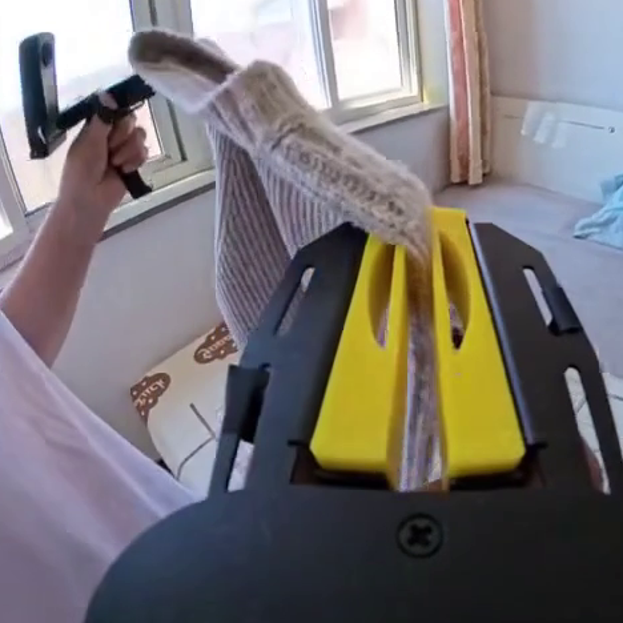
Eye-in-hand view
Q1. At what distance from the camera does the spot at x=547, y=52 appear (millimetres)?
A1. About 1595 millimetres.

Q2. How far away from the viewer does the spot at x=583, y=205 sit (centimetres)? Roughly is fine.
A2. About 175 centimetres.

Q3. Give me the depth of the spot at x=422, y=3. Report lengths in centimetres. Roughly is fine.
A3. About 184 centimetres.

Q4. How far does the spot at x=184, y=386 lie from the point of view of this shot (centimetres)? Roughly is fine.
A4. About 142 centimetres.

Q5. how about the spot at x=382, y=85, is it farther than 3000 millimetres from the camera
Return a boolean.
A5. False

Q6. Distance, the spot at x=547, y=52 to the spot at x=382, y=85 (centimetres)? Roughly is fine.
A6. About 114 centimetres.

